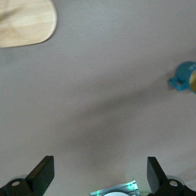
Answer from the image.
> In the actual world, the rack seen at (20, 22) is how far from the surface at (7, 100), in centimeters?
23.9 centimeters
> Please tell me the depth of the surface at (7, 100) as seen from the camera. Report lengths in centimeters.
52.5 centimeters
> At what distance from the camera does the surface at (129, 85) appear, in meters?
0.489 meters
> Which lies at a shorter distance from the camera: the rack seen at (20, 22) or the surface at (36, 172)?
the surface at (36, 172)
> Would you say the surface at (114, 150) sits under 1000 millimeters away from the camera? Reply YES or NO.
YES
